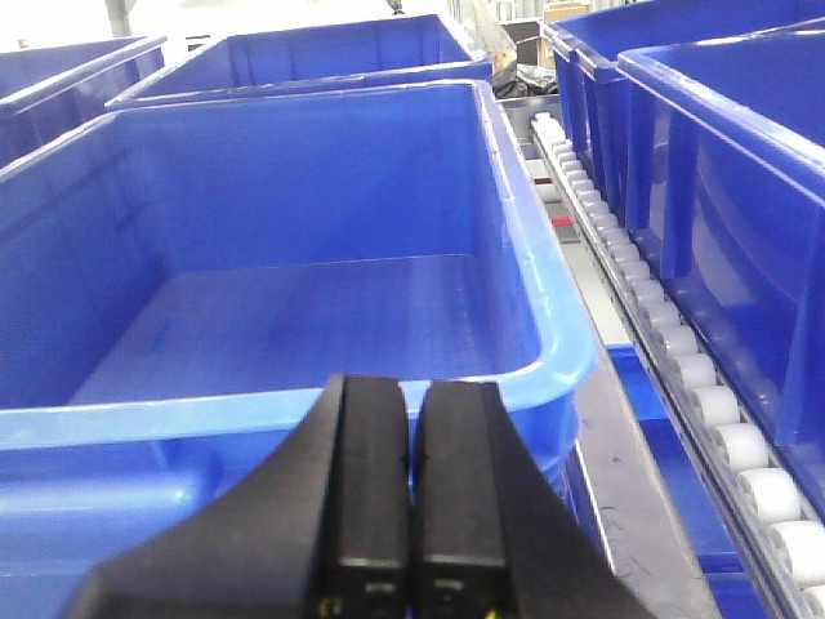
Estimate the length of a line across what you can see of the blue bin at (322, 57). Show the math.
True size ≈ 34.7 cm
Edges: (161, 71), (471, 45)
Size in pixels = √((471 - 161)² + (71 - 45)²) = 311 px
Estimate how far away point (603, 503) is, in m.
0.31
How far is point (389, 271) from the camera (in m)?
0.58
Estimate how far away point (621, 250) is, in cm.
59.7
